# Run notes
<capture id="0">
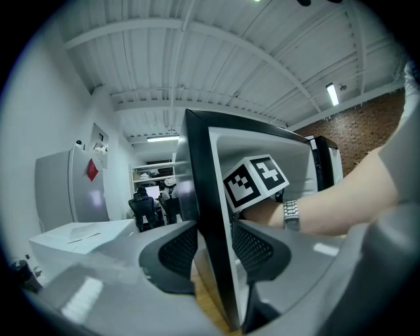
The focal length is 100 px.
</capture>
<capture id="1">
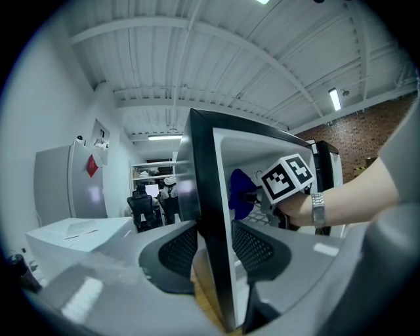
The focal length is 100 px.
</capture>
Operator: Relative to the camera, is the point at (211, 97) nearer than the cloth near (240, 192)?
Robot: nope
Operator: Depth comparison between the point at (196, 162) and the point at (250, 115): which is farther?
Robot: the point at (250, 115)
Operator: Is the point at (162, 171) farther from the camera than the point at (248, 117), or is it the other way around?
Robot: the point at (162, 171)
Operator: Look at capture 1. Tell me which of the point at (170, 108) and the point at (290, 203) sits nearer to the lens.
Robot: the point at (290, 203)
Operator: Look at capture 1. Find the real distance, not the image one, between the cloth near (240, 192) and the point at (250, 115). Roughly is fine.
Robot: 2978 mm
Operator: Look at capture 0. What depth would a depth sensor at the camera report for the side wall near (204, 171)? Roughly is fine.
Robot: 101 mm
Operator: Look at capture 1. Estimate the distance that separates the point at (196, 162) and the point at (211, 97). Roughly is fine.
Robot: 2436 mm
